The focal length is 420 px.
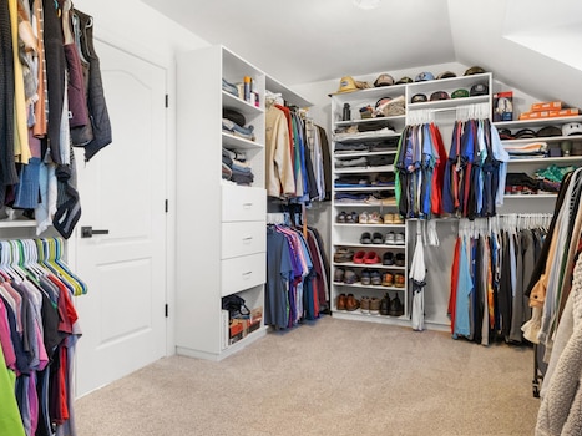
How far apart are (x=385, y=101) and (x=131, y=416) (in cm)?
331

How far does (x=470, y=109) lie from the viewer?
11.8ft

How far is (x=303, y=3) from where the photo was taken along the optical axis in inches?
111

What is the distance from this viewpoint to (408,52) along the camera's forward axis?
3749 millimetres

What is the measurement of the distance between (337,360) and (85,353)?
161 cm

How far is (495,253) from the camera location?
341cm

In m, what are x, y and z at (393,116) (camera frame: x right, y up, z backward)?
(0.96, 0.96, -3.94)

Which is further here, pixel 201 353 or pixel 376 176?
pixel 376 176

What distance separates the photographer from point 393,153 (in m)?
3.95

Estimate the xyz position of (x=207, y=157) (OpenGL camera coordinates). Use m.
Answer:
(-0.59, 0.43, -2.94)

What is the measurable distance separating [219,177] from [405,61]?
227cm

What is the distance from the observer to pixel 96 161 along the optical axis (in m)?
2.48

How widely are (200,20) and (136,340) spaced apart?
2.34 meters

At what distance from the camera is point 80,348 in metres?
2.37

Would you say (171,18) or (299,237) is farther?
(299,237)

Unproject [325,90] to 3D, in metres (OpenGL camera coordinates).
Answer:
(0.38, 1.39, -4.52)

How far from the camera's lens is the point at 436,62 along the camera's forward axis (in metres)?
4.01

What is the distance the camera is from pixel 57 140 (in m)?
1.55

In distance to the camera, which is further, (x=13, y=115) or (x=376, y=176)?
(x=376, y=176)

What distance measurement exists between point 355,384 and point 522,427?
2.85 ft

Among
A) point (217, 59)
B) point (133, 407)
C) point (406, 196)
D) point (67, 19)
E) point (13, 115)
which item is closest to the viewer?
point (13, 115)

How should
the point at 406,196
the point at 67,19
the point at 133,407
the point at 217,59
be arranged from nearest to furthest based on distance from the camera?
the point at 67,19 < the point at 133,407 < the point at 217,59 < the point at 406,196

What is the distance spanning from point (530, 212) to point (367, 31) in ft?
6.78
